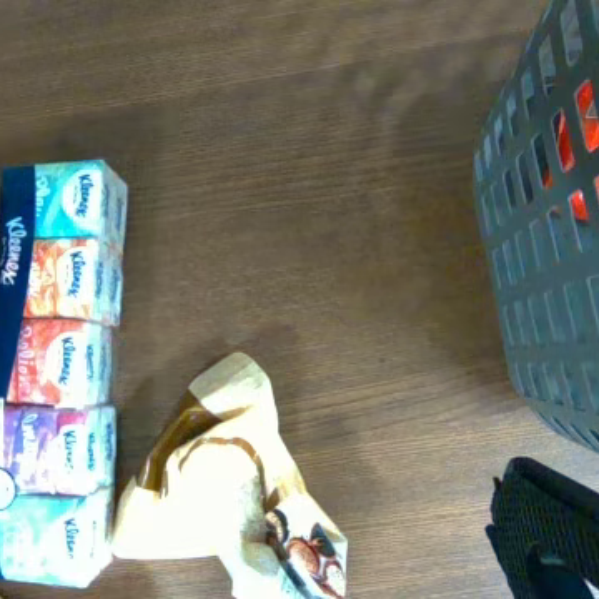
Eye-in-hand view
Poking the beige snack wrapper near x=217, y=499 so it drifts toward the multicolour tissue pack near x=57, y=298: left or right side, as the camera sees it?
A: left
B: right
B
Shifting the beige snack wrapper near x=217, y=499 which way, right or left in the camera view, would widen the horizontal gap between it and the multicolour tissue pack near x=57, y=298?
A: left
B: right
B
